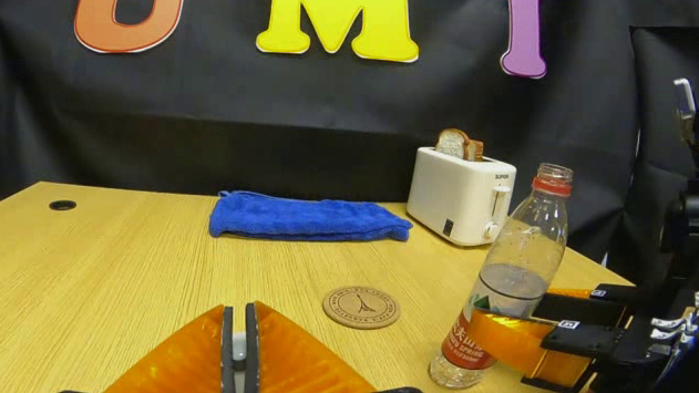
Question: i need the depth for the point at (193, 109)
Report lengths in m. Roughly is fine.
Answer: 0.60 metres

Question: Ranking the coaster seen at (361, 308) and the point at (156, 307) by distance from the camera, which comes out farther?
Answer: The coaster seen at (361, 308)

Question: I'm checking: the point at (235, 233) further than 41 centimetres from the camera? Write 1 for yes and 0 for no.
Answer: 1

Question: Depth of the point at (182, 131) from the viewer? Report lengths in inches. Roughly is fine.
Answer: 24 inches

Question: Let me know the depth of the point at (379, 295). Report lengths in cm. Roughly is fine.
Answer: 41 centimetres

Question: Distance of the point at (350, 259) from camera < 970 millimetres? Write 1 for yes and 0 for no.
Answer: 1

